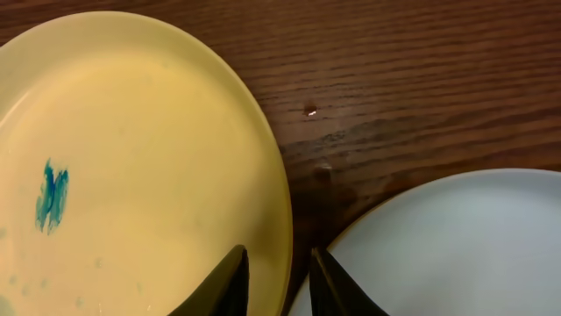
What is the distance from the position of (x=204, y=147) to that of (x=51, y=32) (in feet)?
0.314

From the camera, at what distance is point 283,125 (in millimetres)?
145

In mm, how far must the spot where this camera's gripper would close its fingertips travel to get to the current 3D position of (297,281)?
48

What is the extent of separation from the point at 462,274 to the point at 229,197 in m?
0.107

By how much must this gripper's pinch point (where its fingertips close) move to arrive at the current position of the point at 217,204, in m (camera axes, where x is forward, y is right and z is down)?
(0.040, -0.028, -0.012)

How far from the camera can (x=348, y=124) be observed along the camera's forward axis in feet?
0.467

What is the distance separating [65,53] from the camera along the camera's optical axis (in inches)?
5.73

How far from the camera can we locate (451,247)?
0.121 meters

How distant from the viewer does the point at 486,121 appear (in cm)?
13.6

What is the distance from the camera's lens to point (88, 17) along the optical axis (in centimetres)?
13.8

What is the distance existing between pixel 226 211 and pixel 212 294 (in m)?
0.072

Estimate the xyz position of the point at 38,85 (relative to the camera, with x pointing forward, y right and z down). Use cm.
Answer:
(14.9, -12.7, -3.8)

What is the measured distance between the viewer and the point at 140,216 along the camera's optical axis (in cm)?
14.2

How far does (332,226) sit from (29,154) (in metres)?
0.162

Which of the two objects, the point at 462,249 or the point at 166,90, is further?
the point at 166,90

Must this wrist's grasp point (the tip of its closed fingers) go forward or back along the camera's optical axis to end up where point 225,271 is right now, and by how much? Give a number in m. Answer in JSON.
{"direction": "back", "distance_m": 0.022}

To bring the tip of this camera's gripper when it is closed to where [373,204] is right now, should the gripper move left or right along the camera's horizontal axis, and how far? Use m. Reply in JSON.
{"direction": "right", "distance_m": 0.046}

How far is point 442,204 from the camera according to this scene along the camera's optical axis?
0.387ft

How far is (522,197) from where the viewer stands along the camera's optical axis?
0.119 m

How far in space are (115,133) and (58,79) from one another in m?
0.044

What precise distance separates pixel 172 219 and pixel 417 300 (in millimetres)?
117

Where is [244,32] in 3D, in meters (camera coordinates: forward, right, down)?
(0.153, -0.018, -0.067)

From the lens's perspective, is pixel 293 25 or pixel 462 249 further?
pixel 293 25

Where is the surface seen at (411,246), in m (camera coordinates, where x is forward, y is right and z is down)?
(0.119, 0.056, 0.038)

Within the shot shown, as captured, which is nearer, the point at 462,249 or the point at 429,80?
the point at 462,249
